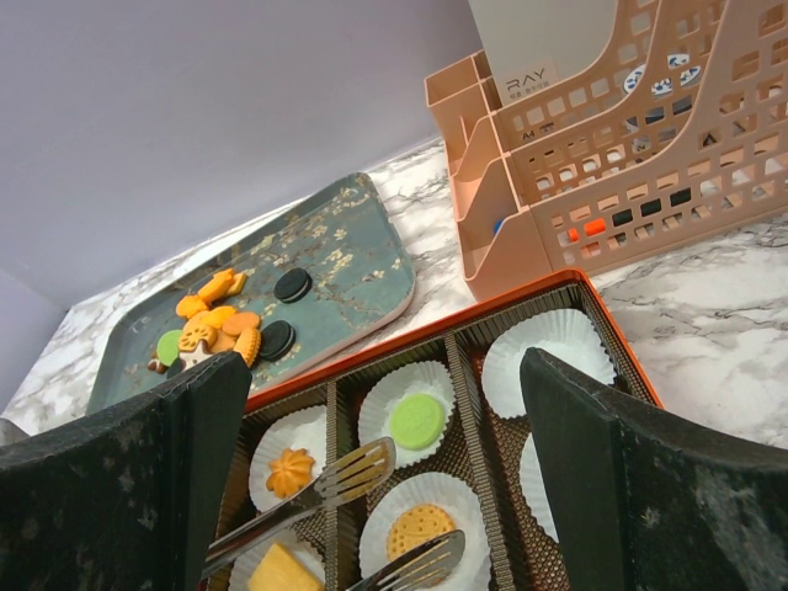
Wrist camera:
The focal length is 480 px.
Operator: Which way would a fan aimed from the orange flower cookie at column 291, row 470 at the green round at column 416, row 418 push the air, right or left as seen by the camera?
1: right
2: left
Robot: 1
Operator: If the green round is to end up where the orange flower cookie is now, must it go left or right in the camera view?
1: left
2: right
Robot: 1
